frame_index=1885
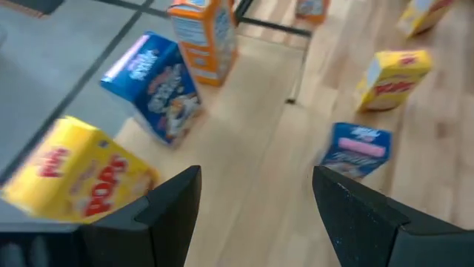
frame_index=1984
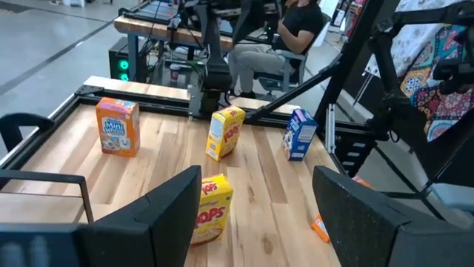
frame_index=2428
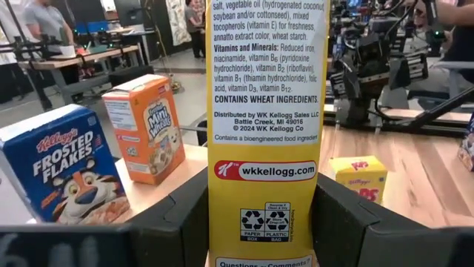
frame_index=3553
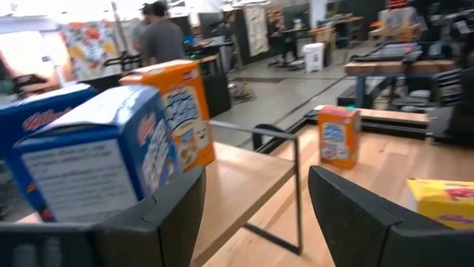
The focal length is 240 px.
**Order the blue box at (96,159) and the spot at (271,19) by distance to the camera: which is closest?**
the blue box at (96,159)

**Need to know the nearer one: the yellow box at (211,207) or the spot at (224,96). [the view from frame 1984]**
the yellow box at (211,207)

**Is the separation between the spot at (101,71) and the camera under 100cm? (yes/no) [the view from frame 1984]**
no

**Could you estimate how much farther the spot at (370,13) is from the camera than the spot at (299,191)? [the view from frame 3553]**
~498.8cm

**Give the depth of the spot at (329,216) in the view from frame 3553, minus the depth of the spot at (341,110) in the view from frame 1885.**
-39.3cm

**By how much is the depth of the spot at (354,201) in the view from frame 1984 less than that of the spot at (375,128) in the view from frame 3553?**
56.0cm

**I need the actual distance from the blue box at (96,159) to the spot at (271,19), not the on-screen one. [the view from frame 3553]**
~618.4cm

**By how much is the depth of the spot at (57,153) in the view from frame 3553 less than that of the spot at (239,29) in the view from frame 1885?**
47.0cm

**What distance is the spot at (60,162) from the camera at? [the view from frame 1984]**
~49.3cm

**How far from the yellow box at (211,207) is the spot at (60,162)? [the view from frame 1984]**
~35.7cm

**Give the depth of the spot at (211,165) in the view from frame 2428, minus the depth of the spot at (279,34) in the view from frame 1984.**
-183.5cm

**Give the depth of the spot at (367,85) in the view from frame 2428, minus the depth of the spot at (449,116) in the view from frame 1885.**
9.7cm

